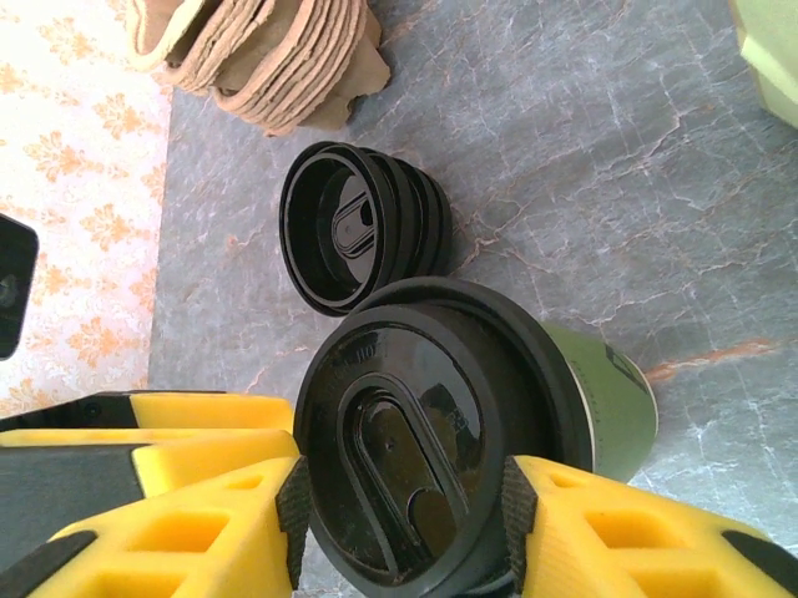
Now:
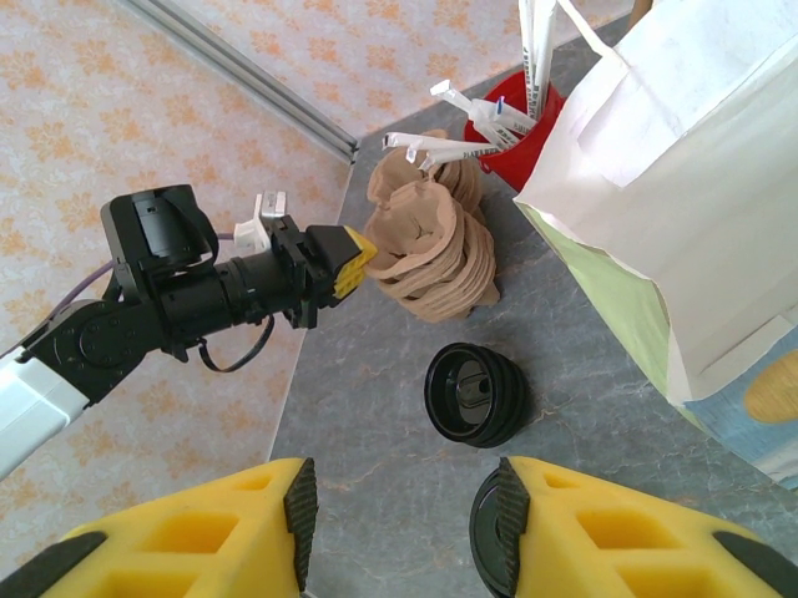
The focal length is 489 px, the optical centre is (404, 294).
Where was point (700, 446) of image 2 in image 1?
[776, 240]
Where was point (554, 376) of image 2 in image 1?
[489, 180]
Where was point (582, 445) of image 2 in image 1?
[548, 283]
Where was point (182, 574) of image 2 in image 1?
on the gripper
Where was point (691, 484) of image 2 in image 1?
[762, 314]
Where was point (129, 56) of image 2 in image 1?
out of view
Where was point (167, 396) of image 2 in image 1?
out of view
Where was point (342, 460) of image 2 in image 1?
[222, 371]
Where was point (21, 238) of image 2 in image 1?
out of view
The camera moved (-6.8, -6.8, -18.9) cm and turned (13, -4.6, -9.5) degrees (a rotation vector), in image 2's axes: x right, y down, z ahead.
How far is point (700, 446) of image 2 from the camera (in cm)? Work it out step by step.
Match in image 1: (776, 240)
Lens distortion: small
Without the rotation = (776, 240) rotated by (-13, 4.6, 9.5) degrees = (843, 422)
Parallax in x = 843 - 700 = 143 px
Pixels from centre = 843 - 404 = 439 px
Depth = (focal length * move right - pixels from centre * move ahead) / parallax = (489 * (-6.8) - 439 * (-18.9)) / 143 = (-3325.2 - (-8297.1)) / 143 = 4971.9 / 143 = 34.8 cm
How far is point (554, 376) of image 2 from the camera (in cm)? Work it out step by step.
Match in image 1: (489, 180)
Lens distortion: small
Without the rotation = (489, 180) rotated by (-13, 4.6, 9.5) degrees = (536, 310)
Parallax in y = 310 - 376 = -66 px
Pixels from centre = 310 - 294 = 16 px
Depth = (focal length * move down - pixels from centre * move ahead) / parallax = (489 * (-6.8) - 16 * (-18.9)) / (-66) = (-3325.2 - (-302.4)) / (-66) = -3022.8 / (-66) = 45.8 cm
